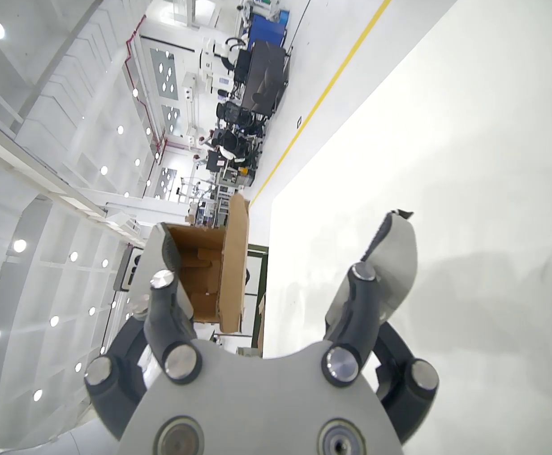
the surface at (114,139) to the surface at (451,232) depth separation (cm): 447
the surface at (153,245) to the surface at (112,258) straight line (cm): 683
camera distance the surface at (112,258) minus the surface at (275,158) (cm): 250
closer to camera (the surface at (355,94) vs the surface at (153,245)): surface at (153,245)
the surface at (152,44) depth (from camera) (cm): 466
